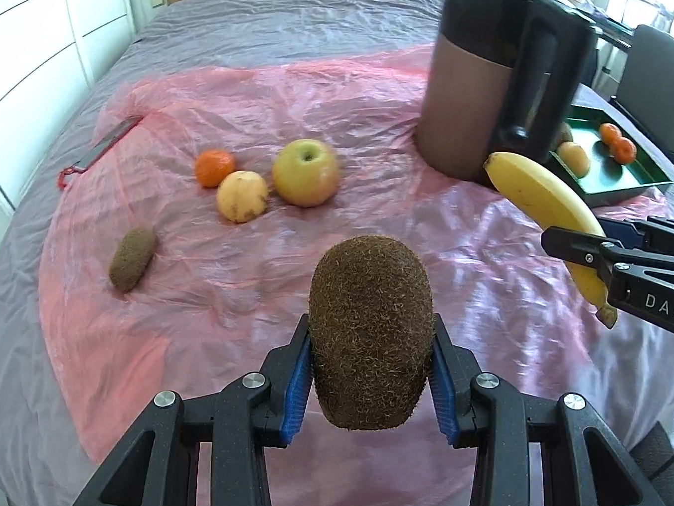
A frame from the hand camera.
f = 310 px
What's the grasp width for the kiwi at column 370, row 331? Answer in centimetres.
4.1 centimetres, roughly.

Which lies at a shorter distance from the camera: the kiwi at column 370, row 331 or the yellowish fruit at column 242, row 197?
The kiwi is the nearer one.

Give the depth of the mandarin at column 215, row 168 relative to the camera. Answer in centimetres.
29.0 centimetres from the camera.

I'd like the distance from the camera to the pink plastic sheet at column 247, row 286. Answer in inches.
Roughly 9.1 inches from the viewpoint.

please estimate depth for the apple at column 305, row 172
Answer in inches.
I'd say 10.8 inches.

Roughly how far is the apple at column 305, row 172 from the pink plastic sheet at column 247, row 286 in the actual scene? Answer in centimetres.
Straight line: 11.6 centimetres.

